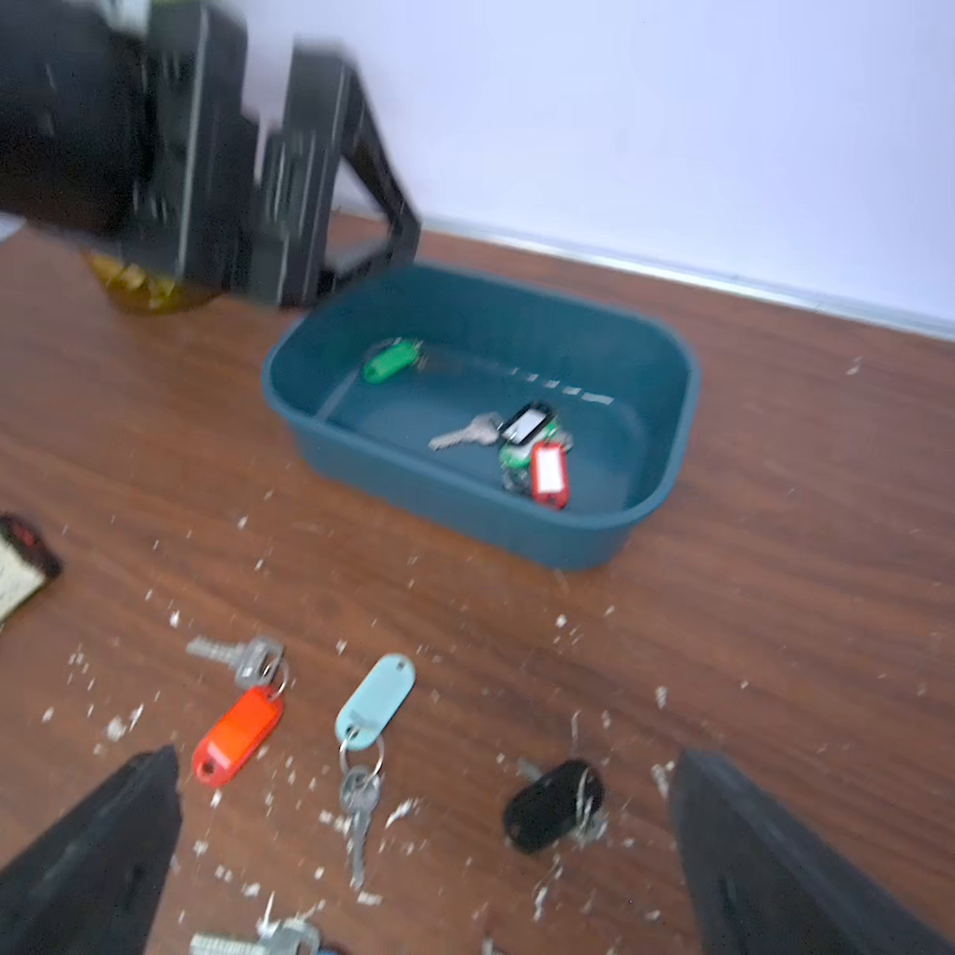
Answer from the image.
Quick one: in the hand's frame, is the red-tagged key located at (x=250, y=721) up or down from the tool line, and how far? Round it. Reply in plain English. It's 5 inches down in the gripper's frame.
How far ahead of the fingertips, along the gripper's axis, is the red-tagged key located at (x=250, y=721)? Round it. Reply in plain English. That'd be 5 inches.
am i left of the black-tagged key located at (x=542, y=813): yes
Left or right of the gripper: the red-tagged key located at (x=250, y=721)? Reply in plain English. left
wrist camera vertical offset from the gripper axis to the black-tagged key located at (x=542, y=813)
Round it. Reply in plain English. Target offset 6 inches down.
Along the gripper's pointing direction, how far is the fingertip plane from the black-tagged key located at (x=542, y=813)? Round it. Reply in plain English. That'd be 4 inches.
